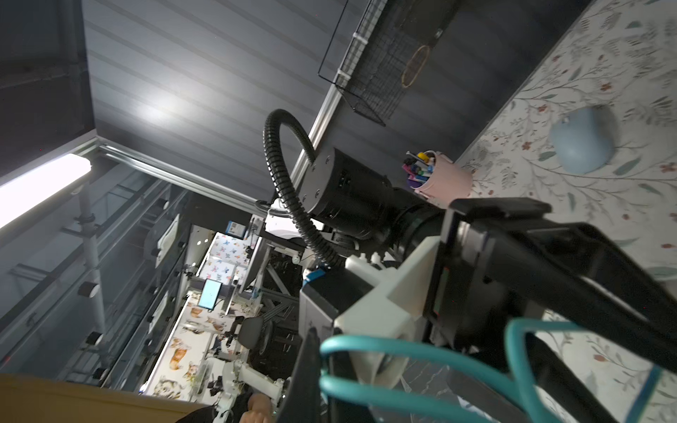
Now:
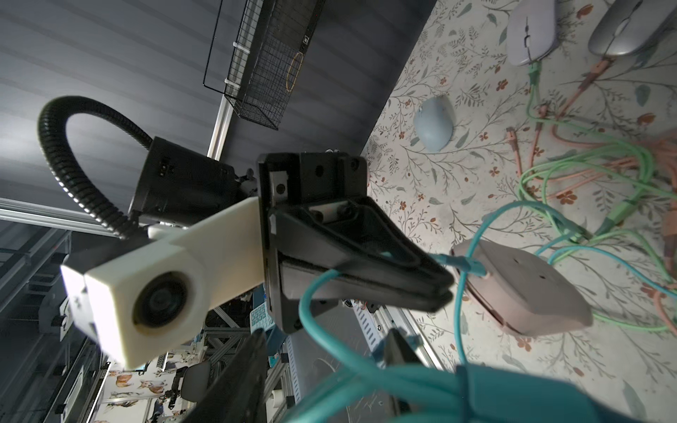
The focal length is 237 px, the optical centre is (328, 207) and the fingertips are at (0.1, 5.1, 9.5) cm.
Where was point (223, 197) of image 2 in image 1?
[377, 209]
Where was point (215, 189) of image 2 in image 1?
[374, 201]
